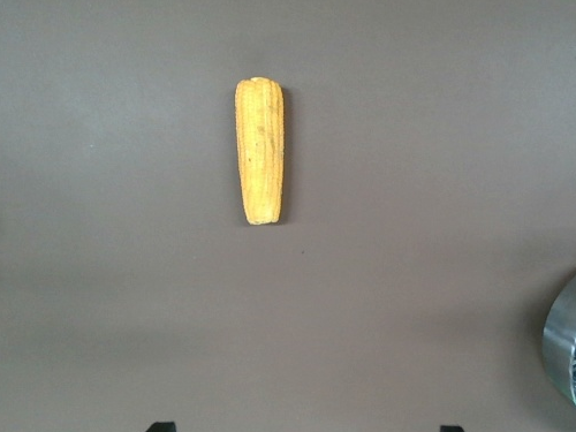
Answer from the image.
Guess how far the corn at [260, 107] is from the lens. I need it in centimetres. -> 46.7 centimetres
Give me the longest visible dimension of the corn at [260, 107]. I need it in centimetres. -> 15.3 centimetres
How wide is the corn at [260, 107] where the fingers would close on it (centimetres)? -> 5.0 centimetres
